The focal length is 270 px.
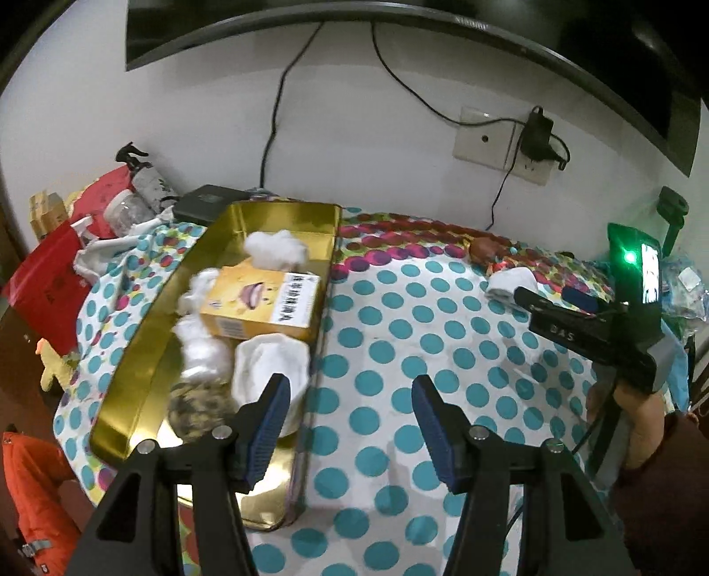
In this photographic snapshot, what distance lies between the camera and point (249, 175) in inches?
16.39

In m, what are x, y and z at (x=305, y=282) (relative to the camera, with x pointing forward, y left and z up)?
(0.205, 0.034, 0.017)

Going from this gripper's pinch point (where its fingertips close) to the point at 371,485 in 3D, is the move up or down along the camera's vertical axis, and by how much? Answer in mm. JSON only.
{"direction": "down", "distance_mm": 94}

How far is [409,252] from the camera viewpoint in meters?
0.352

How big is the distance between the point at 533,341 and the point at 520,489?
0.557 ft

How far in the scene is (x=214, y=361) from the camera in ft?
0.596

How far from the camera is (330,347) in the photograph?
0.245m

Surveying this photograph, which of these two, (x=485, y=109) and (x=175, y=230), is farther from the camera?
(x=175, y=230)

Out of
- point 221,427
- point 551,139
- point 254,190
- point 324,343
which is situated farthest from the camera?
point 254,190

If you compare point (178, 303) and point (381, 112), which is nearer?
point (178, 303)

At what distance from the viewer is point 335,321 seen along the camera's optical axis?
266 millimetres

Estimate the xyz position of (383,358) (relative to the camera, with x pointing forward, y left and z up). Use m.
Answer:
(0.240, -0.030, -0.047)

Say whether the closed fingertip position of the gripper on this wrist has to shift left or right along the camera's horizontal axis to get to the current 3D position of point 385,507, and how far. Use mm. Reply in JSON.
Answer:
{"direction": "right", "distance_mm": 25}

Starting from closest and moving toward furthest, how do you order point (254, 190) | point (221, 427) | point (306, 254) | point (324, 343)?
point (221, 427) → point (306, 254) → point (324, 343) → point (254, 190)

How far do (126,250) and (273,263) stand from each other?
323mm

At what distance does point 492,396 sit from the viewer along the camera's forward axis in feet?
0.706

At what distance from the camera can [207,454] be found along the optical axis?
0.203 feet

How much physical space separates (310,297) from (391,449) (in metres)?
0.129

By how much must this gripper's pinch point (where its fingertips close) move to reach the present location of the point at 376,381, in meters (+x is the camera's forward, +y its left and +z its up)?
(0.094, -0.023, -0.029)

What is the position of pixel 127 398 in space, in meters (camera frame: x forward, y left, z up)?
(0.156, 0.181, -0.075)

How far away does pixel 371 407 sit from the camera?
8.18 inches

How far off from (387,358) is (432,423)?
0.156 meters

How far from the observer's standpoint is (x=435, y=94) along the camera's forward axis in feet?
0.917

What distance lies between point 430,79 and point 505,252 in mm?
288

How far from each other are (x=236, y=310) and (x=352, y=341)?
0.366ft

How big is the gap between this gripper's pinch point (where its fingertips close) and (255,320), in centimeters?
8.4
